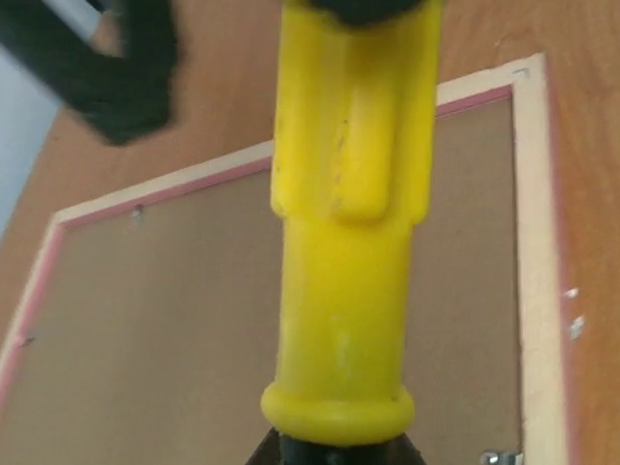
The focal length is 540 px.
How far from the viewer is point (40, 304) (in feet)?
1.56

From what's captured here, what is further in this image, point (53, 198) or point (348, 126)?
point (53, 198)

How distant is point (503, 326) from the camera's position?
0.755 feet

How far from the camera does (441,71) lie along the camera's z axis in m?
0.34

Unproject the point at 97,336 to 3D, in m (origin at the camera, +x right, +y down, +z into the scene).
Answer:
(-0.161, 0.079, 0.404)

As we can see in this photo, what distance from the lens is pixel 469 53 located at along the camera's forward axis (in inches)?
12.55

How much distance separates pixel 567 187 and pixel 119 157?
0.41 m

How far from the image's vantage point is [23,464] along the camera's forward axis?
386 millimetres

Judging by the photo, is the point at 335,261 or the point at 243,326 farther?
the point at 243,326

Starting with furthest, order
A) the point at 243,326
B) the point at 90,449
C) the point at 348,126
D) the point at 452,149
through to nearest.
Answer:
the point at 90,449
the point at 243,326
the point at 452,149
the point at 348,126

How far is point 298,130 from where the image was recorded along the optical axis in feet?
0.20

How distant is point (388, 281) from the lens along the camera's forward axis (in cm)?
6.2

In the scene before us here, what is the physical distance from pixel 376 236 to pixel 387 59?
1.9 centimetres

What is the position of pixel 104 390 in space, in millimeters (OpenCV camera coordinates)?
(-143, 111, 370)

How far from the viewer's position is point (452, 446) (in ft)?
0.72

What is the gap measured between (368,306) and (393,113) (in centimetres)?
2.2

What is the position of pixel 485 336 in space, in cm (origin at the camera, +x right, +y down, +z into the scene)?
(7.8, 4.6, 23.3)

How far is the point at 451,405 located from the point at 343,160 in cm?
19.7

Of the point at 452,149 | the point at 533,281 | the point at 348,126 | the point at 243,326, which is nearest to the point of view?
the point at 348,126

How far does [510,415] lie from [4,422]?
0.40 m

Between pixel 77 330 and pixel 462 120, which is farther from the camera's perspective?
pixel 77 330

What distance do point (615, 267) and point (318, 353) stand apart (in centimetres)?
19.8

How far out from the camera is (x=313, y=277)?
0.202ft
